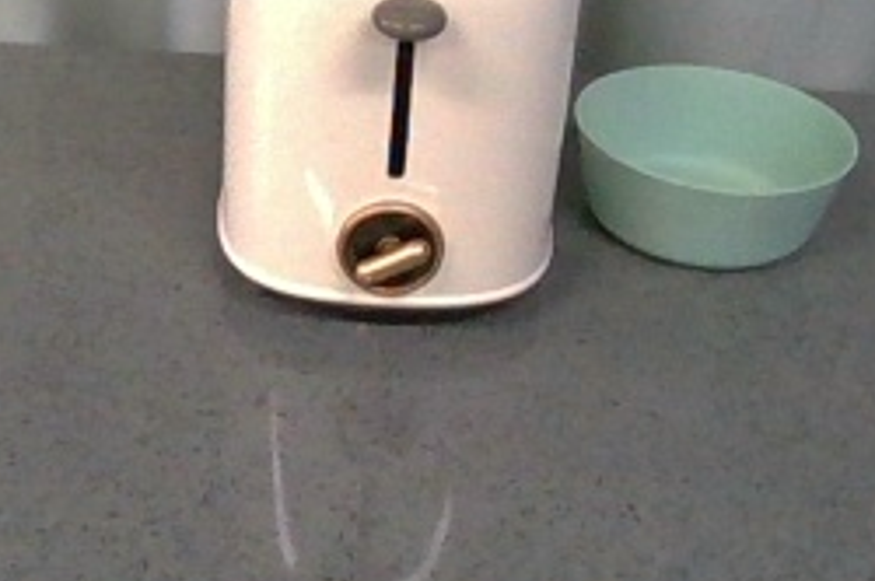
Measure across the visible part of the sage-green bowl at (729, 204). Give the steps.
Actual size ~ 11.5 cm
Edges: (582, 168), (852, 168)
Apparent size = 852 - 582 = 270 px
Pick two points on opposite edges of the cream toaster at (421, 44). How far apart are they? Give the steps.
Actual size ~ 12.3 cm
Edges: (229, 36), (572, 51)
Apparent size = sqrt((572 - 229)**2 + (51 - 36)**2) = 343 px
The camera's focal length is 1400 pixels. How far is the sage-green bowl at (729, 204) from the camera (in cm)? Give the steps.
Depth = focal length * actual size / apparent size = 1400 * 11.5 / 270 = 59.6 cm
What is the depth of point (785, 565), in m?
0.45
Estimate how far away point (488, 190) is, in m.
0.51
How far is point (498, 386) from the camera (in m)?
0.52
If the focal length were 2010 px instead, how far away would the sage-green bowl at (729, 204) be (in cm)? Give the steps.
Depth = focal length * actual size / apparent size = 2010 * 11.5 / 270 = 85.6 cm
